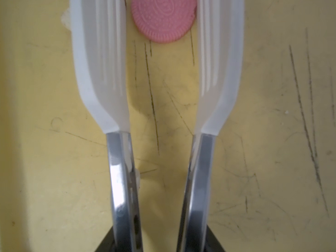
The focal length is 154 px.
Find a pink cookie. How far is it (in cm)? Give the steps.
Location: (164, 20)
Edges: (134, 21), (193, 21)
Size in the image = 193 − 134 = 59 px
Physical size ≈ 3.9 cm
Depth = focal length × physical size ÷ size in the image = 154 × 3.9 ÷ 59 = 10.2 cm
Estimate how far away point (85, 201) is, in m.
0.104
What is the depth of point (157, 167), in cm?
10.5
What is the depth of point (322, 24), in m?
0.106
